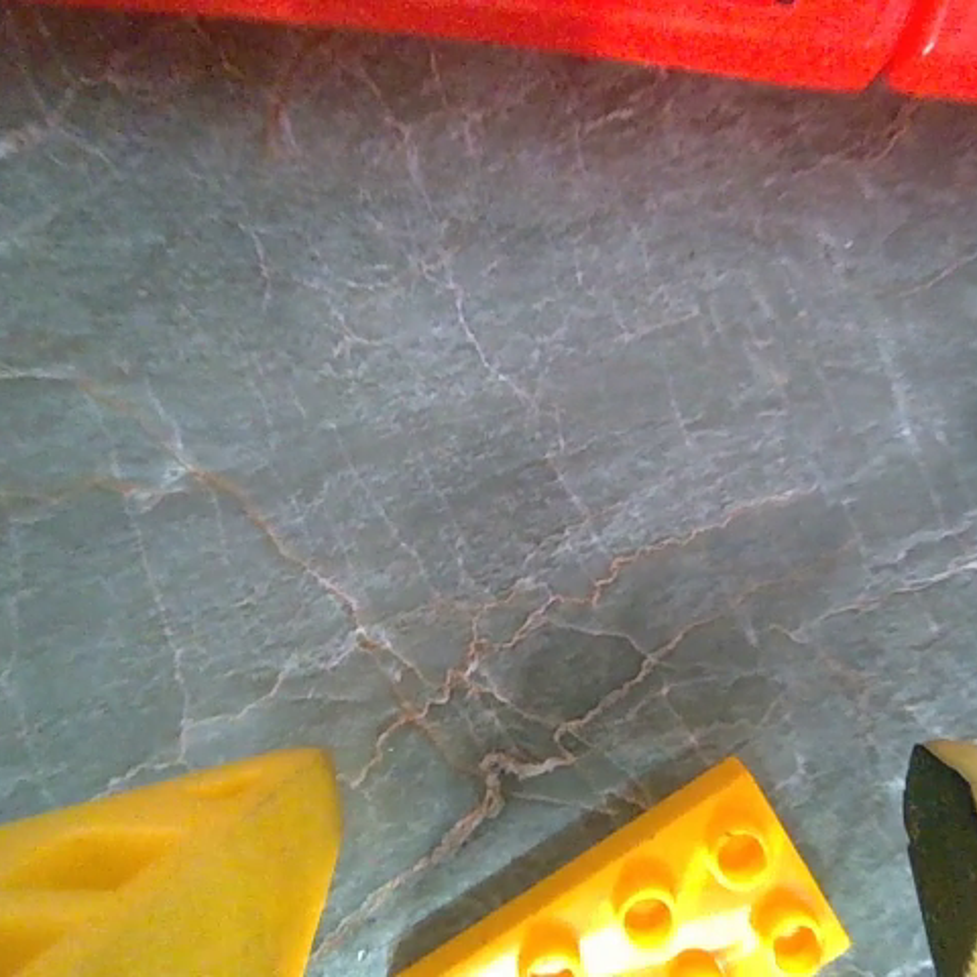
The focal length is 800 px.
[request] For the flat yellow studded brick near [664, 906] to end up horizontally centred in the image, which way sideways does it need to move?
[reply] left
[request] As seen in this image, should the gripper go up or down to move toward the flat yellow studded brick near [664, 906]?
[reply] down
